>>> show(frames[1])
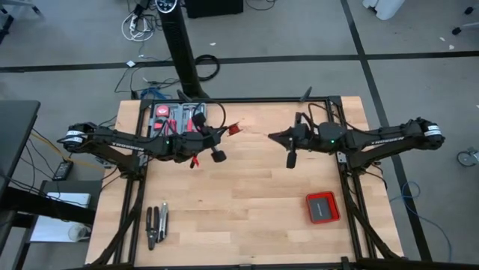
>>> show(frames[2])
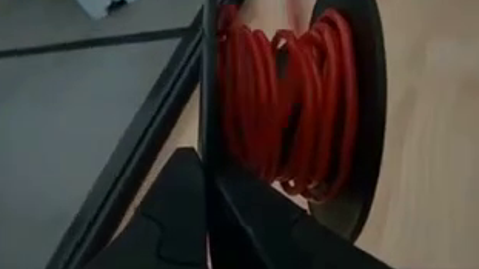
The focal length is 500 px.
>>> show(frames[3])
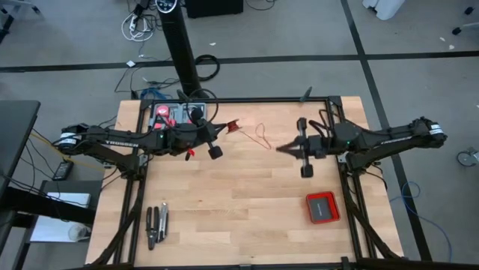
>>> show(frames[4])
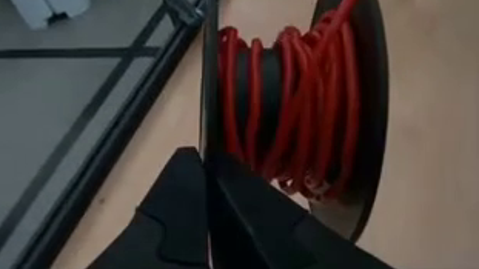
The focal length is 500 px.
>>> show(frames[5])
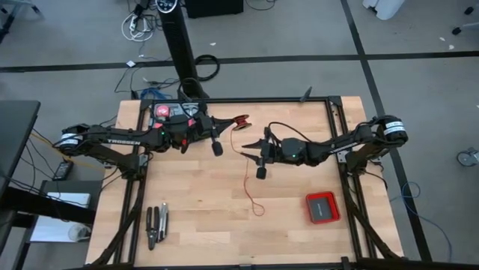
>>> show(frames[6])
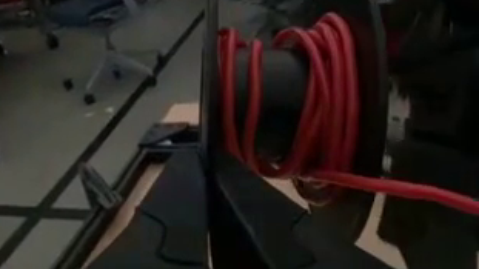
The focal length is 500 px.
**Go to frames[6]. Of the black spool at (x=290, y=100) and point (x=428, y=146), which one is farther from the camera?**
I think point (x=428, y=146).

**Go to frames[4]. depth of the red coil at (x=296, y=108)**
It's roughly 126 mm from the lens.

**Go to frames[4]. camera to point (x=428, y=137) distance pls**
It's 399 mm away.

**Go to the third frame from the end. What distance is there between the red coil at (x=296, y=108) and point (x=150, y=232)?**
65 mm

